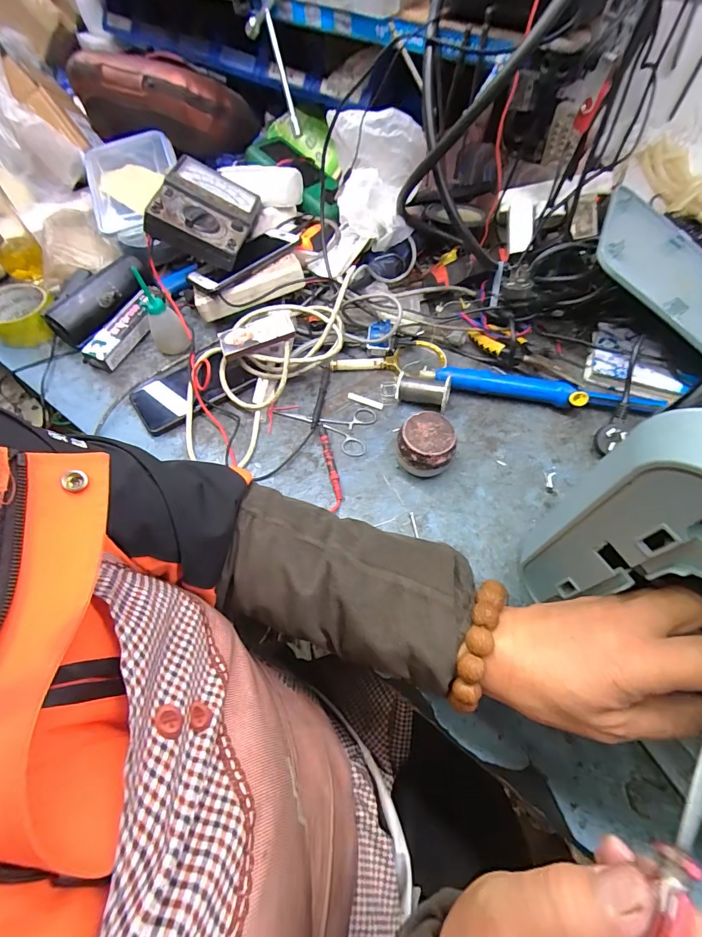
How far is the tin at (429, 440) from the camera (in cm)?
44.3
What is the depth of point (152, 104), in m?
0.596
